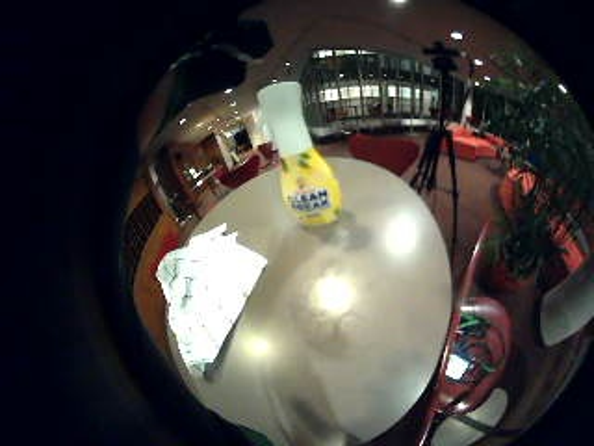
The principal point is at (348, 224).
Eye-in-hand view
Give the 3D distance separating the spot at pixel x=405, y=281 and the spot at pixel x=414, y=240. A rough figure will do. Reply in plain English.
8cm
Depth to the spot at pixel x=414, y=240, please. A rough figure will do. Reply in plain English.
That's 26cm.
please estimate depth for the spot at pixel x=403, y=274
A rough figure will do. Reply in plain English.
Roughly 22cm from the viewpoint.
